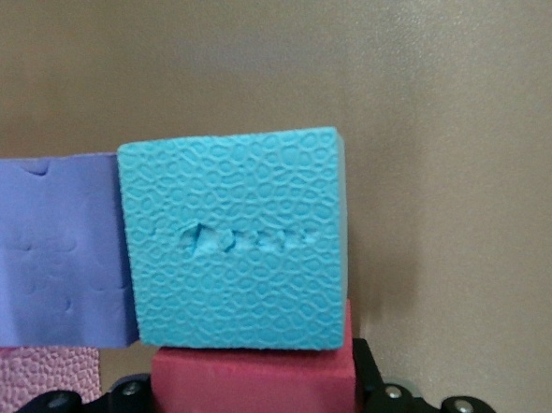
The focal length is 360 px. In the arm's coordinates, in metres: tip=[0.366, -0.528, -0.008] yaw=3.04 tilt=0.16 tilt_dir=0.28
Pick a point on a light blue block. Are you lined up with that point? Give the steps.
Light blue block: at (234, 249)
Where the gripper would land: (272, 364)
Error right in the image: about 0.005 m (measured in the arm's xy plane; from this camera angle, the point appears left of the landing spot)
Error up in the image: about 0.066 m
Image right, in the arm's axes = (cos(yaw), sin(yaw)) = (cos(3.04), sin(3.04)) = (-0.995, 0.101)
Image up, in the arm's axes = (-sin(yaw), cos(yaw)) = (-0.101, -0.995)
Move = error right * image right + error up * image up = 0.005 * (-0.995, 0.101) + 0.066 * (-0.101, -0.995) = (-0.012, -0.065) m
New position = tip + move = (0.366, -0.528) + (-0.012, -0.065) = (0.354, -0.593) m
Length of the move = sqrt((-0.012)^2 + (-0.065)^2) = 0.066 m
Lined up (within 0.02 m)? 0.066 >= 0.02, so no
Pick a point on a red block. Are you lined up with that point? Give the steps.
Red block: at (255, 393)
Where the gripper would land: (272, 364)
Error right in the image: about 0.009 m (measured in the arm's xy plane; from this camera angle, the point appears left of the landing spot)
Error up in the image: about 0.023 m (measured in the arm's xy plane; from this camera angle, the point appears below the landing spot)
Image right, in the arm's axes = (cos(yaw), sin(yaw)) = (cos(3.04), sin(3.04)) = (-0.995, 0.101)
Image up, in the arm's axes = (-sin(yaw), cos(yaw)) = (-0.101, -0.995)
Move = error right * image right + error up * image up = 0.009 * (-0.995, 0.101) + 0.023 * (-0.101, -0.995) = (-0.011, -0.022) m
New position = tip + move = (0.366, -0.528) + (-0.011, -0.022) = (0.355, -0.550) m
Length of the move = sqrt((-0.011)^2 + (-0.022)^2) = 0.025 m
Lined up (within 0.02 m)? 0.025 >= 0.02, so no
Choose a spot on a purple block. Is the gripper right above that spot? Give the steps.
Purple block: at (52, 249)
Where the gripper would land: (272, 364)
Error right in the image: about -0.052 m
Error up in the image: about 0.065 m
Image right, in the arm's axes = (cos(yaw), sin(yaw)) = (cos(3.04), sin(3.04)) = (-0.995, 0.101)
Image up, in the arm's axes = (-sin(yaw), cos(yaw)) = (-0.101, -0.995)
Move = error right * image right + error up * image up = -0.052 * (-0.995, 0.101) + 0.065 * (-0.101, -0.995) = (0.045, -0.070) m
New position = tip + move = (0.366, -0.528) + (0.045, -0.070) = (0.411, -0.598) m
Length of the move = sqrt(0.045^2 + (-0.070)^2) = 0.083 m
Lined up (within 0.02 m)? 0.083 >= 0.02, so no
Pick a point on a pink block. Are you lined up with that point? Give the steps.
Pink block: at (44, 369)
Where the gripper would land: (272, 364)
Error right in the image: about -0.088 m
Error up in the image: about 0.009 m
Image right, in the arm's axes = (cos(yaw), sin(yaw)) = (cos(3.04), sin(3.04)) = (-0.995, 0.101)
Image up, in the arm's axes = (-sin(yaw), cos(yaw)) = (-0.101, -0.995)
Move = error right * image right + error up * image up = -0.088 * (-0.995, 0.101) + 0.009 * (-0.101, -0.995) = (0.087, -0.018) m
New position = tip + move = (0.366, -0.528) + (0.087, -0.018) = (0.453, -0.546) m
Length of the move = sqrt(0.087^2 + (-0.018)^2) = 0.089 m
Lined up (within 0.02 m)? 0.089 >= 0.02, so no
